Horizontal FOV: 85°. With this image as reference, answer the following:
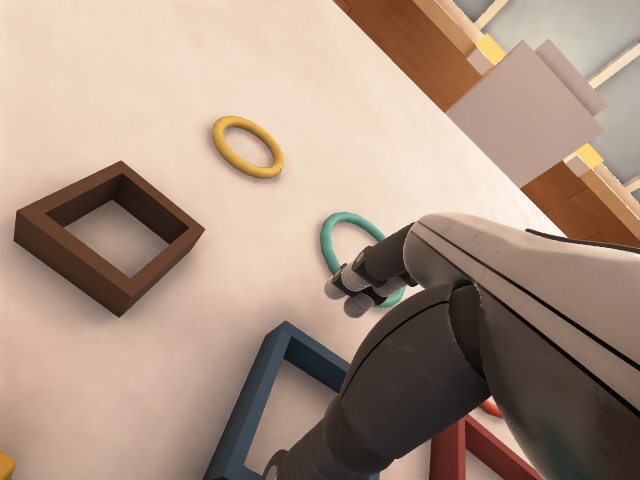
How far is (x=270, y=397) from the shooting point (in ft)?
0.589

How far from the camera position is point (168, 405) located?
150 millimetres

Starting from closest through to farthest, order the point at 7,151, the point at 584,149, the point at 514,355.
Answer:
the point at 514,355 < the point at 7,151 < the point at 584,149

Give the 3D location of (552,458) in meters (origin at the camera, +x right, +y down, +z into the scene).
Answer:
(0.037, 0.035, 0.056)

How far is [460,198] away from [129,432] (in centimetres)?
52.7

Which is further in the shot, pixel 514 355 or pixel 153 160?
pixel 153 160

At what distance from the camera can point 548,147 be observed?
1276 mm

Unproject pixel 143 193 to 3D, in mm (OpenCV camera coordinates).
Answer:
(-90, -24, 178)

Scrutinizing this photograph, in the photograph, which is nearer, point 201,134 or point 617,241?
point 201,134

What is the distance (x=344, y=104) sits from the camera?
472 mm

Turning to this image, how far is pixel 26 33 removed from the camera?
214mm

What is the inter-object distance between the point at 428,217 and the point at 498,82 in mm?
1347

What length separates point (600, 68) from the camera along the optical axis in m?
1.685

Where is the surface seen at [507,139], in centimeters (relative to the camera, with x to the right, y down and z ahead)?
(70.0, -37.5, 130.3)

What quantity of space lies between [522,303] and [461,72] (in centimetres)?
223.8

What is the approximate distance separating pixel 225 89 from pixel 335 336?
0.236 m

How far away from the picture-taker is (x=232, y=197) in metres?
0.244

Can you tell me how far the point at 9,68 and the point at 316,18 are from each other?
54.9 cm

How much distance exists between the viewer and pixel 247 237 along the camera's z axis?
23.1 cm

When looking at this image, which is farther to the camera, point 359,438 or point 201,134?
point 201,134

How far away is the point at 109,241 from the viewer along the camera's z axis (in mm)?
174

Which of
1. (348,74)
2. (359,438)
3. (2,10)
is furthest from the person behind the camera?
(348,74)

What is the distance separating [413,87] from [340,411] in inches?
32.32
